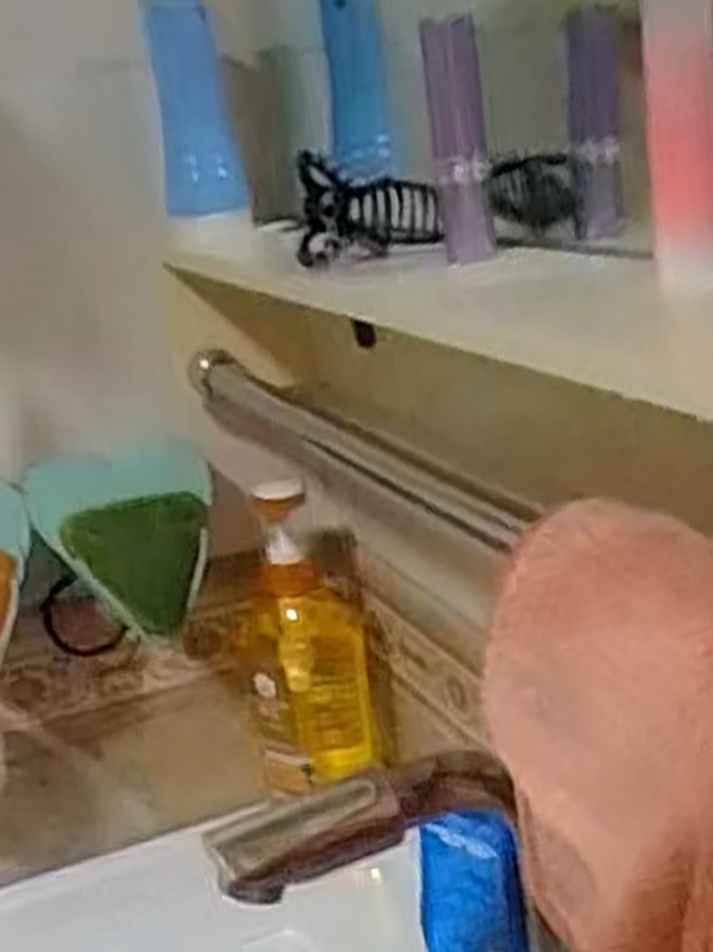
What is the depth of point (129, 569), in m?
0.678
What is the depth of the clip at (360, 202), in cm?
46.3
